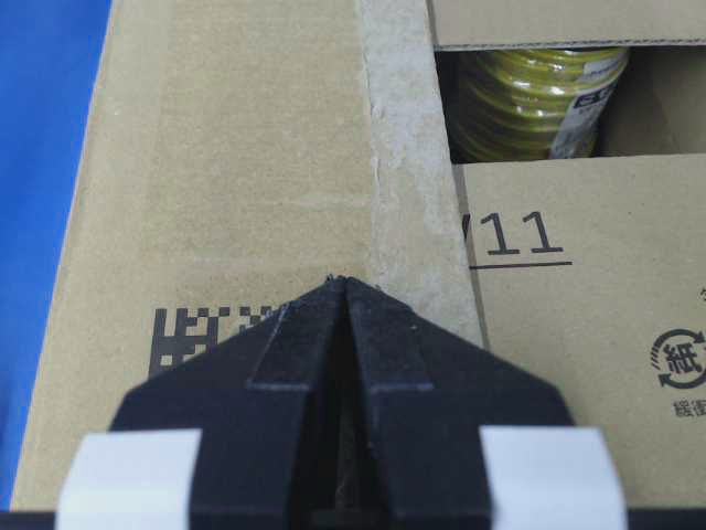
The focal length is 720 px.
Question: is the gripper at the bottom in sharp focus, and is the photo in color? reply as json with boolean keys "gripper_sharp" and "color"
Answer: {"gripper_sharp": false, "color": true}

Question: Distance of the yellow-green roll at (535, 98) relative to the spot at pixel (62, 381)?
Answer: 16.4 cm

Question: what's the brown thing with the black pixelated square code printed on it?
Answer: a cardboard box

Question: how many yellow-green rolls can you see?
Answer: there is one yellow-green roll.

